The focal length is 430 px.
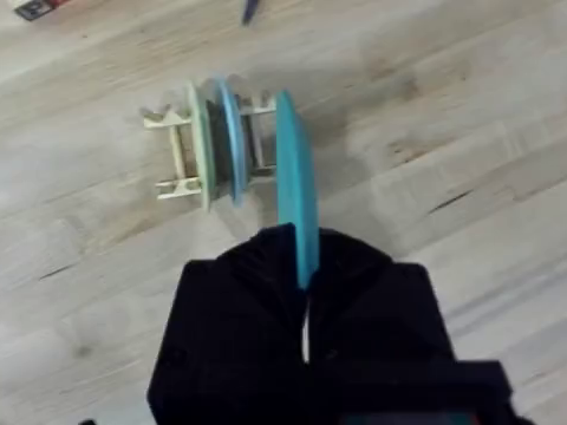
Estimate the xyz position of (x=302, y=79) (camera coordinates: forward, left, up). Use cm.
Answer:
(43.3, -2.0, 13.4)

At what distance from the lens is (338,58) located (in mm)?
433

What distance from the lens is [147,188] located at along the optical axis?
0.432 m

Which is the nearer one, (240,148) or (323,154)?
(240,148)

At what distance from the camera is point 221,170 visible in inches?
16.72

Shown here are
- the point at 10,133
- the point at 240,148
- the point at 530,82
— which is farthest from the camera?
the point at 530,82

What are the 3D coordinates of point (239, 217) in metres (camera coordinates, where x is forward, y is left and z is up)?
(0.441, 0.045, -0.005)

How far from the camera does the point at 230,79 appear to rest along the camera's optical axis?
0.428 meters

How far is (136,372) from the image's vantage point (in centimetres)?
44.9

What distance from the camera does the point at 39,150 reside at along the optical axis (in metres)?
0.422

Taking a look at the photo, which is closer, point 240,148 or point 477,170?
point 240,148

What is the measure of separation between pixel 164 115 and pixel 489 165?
1.113 ft

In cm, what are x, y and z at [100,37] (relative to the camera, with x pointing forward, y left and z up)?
(41.7, 17.4, 16.8)

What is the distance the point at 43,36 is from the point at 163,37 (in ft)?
0.363

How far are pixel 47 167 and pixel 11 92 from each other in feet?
0.250

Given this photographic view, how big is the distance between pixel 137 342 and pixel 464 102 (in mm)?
420

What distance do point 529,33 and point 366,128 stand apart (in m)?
0.203

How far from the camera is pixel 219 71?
0.427 meters

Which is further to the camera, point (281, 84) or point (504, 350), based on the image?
point (504, 350)

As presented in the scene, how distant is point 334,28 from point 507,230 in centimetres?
28.3

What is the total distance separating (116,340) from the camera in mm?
445

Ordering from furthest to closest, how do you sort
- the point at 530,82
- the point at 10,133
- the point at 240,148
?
the point at 530,82 → the point at 10,133 → the point at 240,148

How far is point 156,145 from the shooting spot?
16.89 inches
